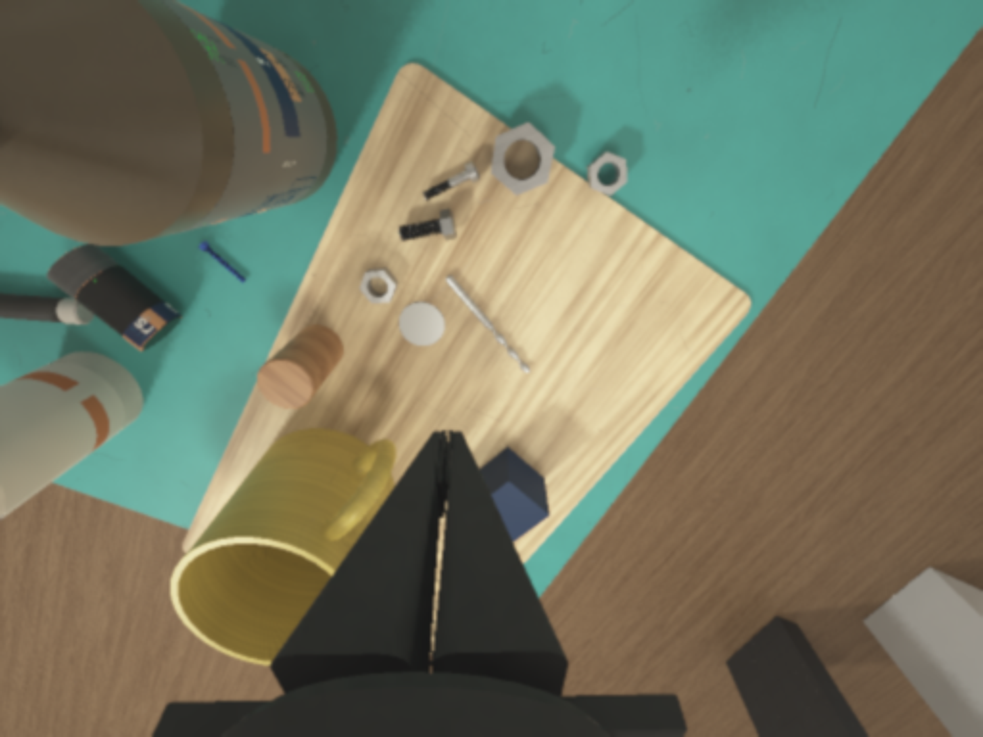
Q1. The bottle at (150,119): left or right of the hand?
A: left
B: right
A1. A

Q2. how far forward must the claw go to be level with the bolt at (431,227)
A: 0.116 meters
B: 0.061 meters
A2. A

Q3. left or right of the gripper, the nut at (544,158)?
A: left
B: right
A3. B

